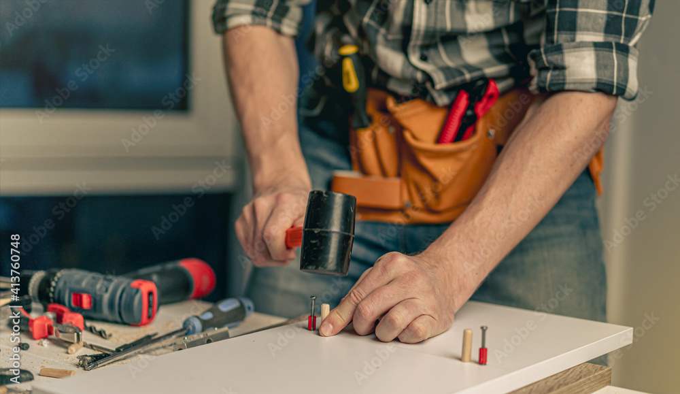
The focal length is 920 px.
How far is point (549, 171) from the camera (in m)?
1.076
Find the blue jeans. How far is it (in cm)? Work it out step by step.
Pixel: (515, 282)
Edge pixels: (256, 268), (602, 265)
Apparent size = √((602 − 256)² + (268 − 265)²) = 346 px
True size ≈ 45.8 cm
Depth = focal length × true size ÷ apparent size = 920 × 45.8 ÷ 346 = 121.8 cm
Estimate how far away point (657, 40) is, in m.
1.415
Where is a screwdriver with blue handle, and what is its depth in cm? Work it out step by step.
Pixel: (192, 326)
Edge pixels: (86, 369), (251, 303)
Apparent size = √((251 − 86)² + (369 − 303)²) = 178 px
True size ≈ 21.4 cm
Depth = focal length × true size ÷ apparent size = 920 × 21.4 ÷ 178 = 110.6 cm
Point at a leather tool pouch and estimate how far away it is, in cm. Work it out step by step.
Pixel: (423, 162)
Edge pixels: (331, 186), (600, 152)
Apparent size = √((600 − 331)² + (186 − 152)²) = 271 px
True size ≈ 36.6 cm
Depth = focal length × true size ÷ apparent size = 920 × 36.6 ÷ 271 = 124.3 cm
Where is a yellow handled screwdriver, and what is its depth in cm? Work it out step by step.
Pixel: (355, 84)
Edge pixels: (348, 45), (362, 128)
Apparent size = √((362 − 348)² + (128 − 45)²) = 84 px
True size ≈ 11.4 cm
Depth = focal length × true size ÷ apparent size = 920 × 11.4 ÷ 84 = 124.9 cm
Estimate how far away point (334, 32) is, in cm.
132.3
